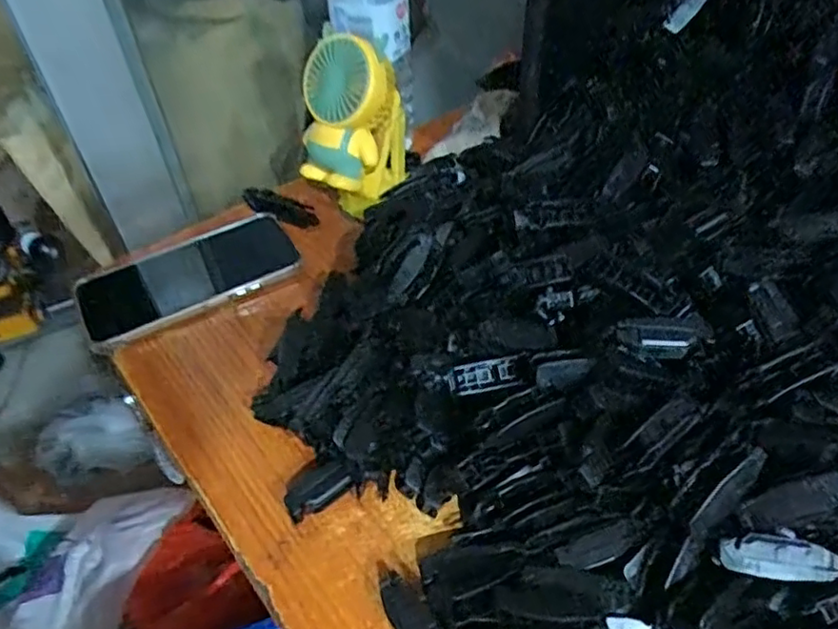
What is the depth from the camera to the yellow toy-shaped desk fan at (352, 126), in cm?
49.5
